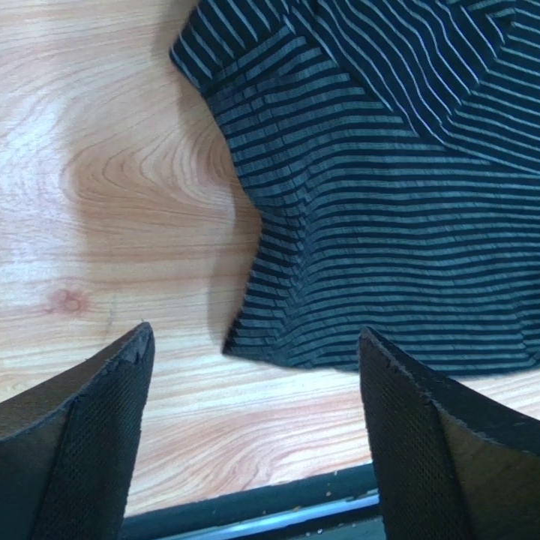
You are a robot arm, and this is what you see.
> so is the fabric at [451, 130] left of the tool tip or what
no
> Estimate the camera's range to the fabric at [451, 130]. Answer in cm.
21 centimetres
